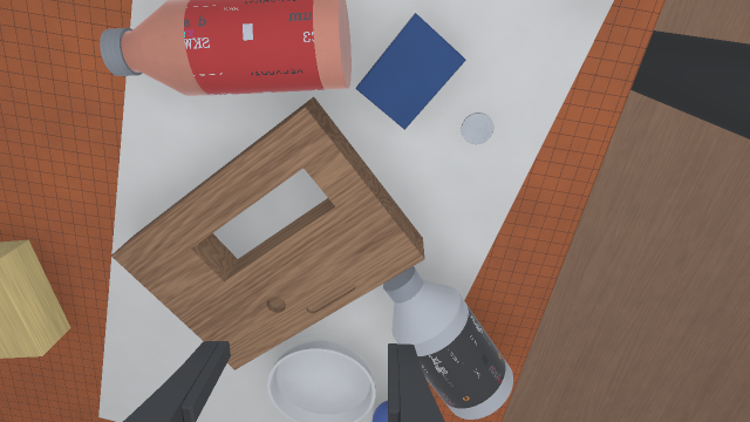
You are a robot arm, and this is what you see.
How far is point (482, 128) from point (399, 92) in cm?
7.0 centimeters
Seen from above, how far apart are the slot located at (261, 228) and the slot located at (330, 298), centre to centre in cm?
8.1 centimeters
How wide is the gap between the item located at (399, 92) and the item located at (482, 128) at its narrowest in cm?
3.1 centimeters
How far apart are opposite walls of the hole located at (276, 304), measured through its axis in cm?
1.6 centimeters
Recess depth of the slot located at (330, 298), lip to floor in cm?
0.4 centimeters
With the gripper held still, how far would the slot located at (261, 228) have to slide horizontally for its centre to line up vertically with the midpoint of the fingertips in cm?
11.8 centimeters
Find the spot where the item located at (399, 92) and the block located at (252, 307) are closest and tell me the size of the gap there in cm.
3.1 centimeters
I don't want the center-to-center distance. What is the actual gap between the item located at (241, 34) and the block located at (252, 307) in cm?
1.0 centimeters
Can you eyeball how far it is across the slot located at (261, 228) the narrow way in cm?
3.7 centimeters
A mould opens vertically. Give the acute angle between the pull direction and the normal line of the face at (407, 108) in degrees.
0°
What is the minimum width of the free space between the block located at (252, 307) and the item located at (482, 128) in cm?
7.4 centimeters
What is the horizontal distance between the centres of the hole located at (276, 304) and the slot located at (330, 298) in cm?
4.7 centimeters
